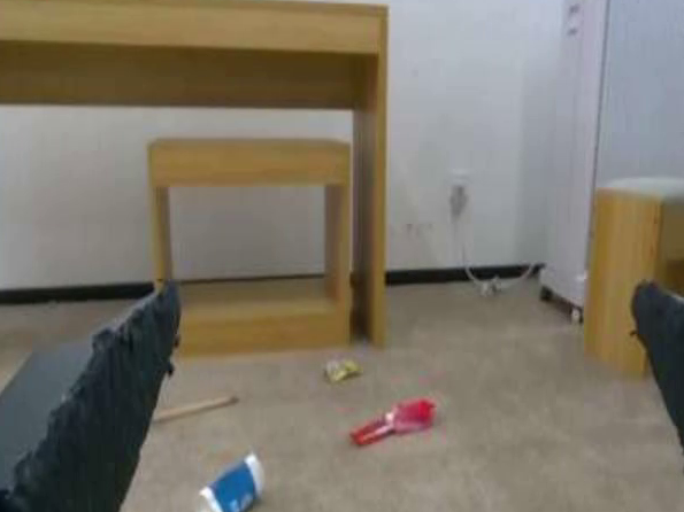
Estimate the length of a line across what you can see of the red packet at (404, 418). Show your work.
Actual size: about 21.6 cm
Edges: (350, 433), (434, 410)
Size in pixels = sqrt((434 - 350)^2 + (433 - 410)^2) = 87 px
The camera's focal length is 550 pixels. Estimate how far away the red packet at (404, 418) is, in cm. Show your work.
Depth = focal length * actual size / size in pixels = 550 * 21.6 / 87 = 136.6 cm
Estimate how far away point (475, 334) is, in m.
1.904
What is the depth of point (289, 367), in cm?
163.1
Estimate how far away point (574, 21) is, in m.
1.979
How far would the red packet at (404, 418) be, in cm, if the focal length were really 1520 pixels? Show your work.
Depth = focal length * actual size / size in pixels = 1520 * 21.6 / 87 = 377.4 cm
